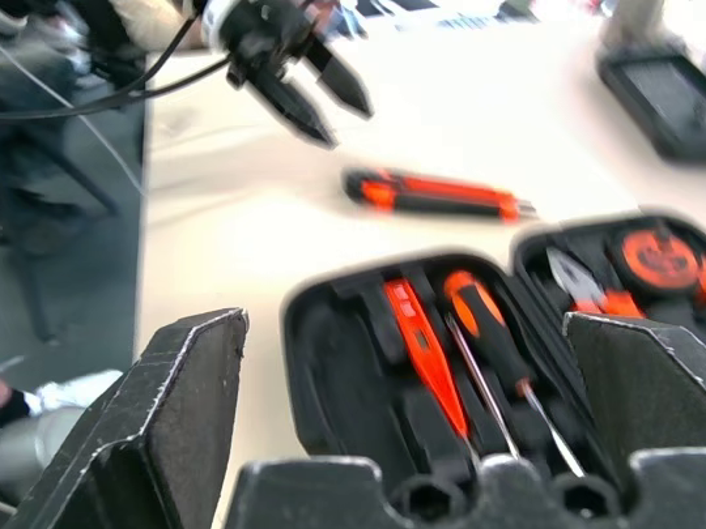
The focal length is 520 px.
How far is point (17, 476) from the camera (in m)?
0.379
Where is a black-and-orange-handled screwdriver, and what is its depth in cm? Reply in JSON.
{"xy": [386, 190], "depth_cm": 39.7}
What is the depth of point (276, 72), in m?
0.360
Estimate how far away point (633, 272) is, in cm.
31.9
